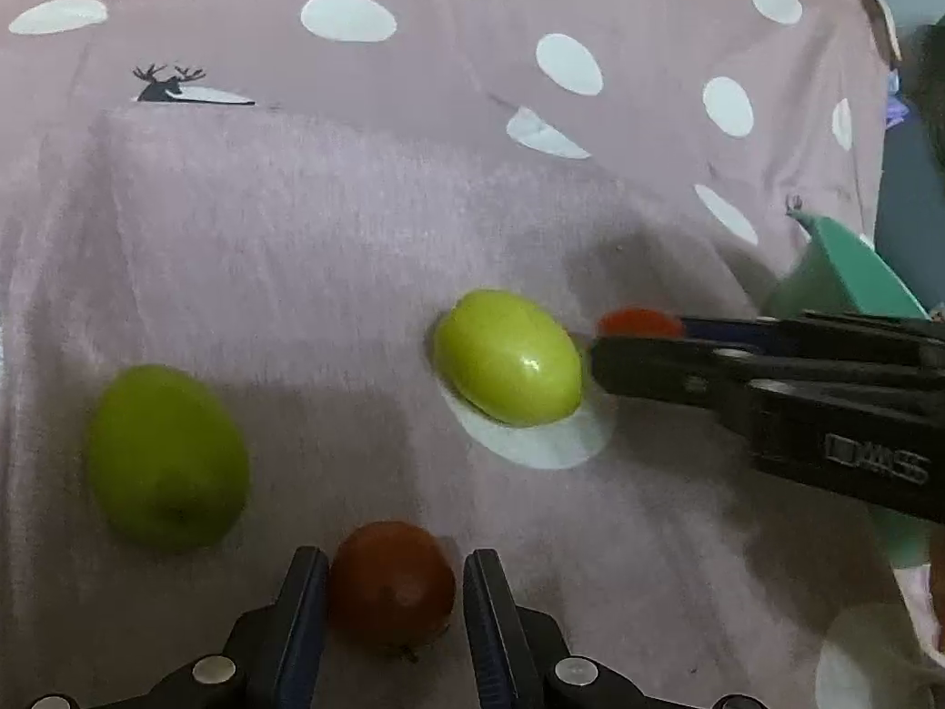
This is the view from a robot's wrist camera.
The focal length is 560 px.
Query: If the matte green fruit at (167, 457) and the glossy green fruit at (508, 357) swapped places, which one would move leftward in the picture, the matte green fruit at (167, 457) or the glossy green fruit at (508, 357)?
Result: the glossy green fruit
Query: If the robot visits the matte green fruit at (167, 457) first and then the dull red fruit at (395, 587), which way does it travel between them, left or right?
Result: right
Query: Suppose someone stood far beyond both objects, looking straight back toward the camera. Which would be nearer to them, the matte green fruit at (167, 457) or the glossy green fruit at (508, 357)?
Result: the glossy green fruit
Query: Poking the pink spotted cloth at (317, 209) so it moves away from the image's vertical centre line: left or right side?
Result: right
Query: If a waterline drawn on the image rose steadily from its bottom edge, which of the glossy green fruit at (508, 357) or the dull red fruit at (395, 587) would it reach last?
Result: the glossy green fruit
